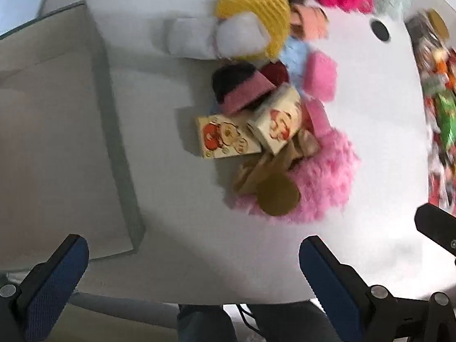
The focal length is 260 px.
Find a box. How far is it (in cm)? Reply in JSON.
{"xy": [223, 135], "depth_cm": 30.2}
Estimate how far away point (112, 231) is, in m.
0.218
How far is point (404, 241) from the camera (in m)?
0.339
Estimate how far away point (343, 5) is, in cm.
32.2
